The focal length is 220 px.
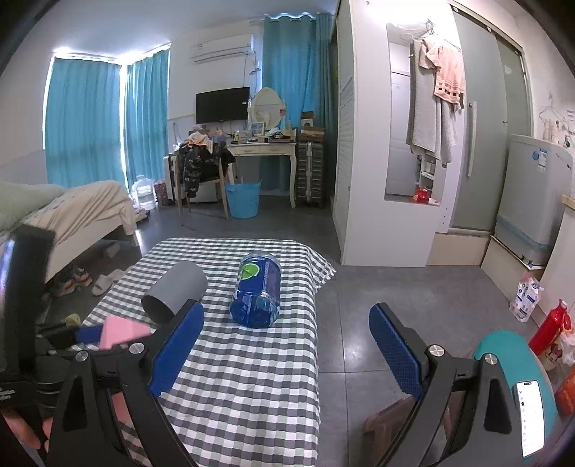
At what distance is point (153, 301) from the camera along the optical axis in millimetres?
287

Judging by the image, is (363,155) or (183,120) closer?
(363,155)

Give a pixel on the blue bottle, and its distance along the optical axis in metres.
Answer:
(257, 295), 0.270 metres

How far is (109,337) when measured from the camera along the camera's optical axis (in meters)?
0.127

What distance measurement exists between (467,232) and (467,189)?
1.048ft

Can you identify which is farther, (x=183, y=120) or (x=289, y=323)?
(x=183, y=120)

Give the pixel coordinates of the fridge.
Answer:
(532, 194)

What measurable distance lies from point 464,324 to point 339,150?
1610 mm

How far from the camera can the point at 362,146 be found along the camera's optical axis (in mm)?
1039

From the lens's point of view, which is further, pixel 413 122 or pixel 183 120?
pixel 183 120

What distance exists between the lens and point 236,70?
212.6cm

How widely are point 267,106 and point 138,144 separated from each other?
2.226 meters

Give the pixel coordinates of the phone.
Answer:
(531, 417)

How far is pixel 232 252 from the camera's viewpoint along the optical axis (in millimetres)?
490

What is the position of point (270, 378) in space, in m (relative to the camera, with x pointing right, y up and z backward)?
(-0.020, -0.160, -0.223)

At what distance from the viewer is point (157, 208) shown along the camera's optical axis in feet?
8.076

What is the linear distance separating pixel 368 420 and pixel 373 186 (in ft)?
3.586

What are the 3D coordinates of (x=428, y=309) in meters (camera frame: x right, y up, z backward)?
(0.750, -0.360, -0.969)

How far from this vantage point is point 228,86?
2.225 m

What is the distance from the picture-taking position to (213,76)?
85.45 inches
